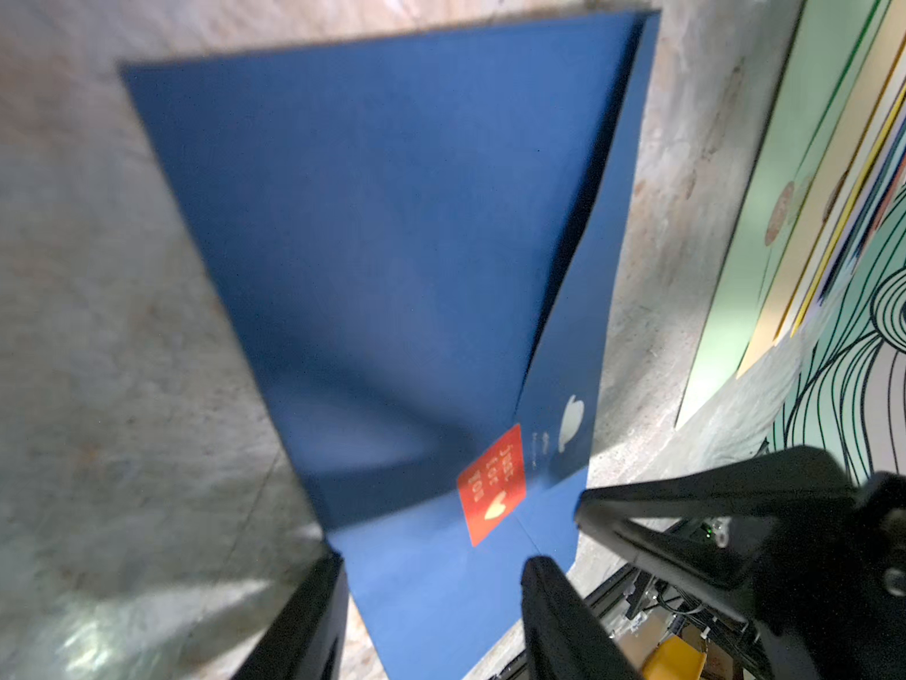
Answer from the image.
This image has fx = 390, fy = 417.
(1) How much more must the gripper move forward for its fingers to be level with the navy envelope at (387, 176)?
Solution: 1.0 centimeters
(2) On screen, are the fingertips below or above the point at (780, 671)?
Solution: above
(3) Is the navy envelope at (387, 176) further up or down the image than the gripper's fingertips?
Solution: up
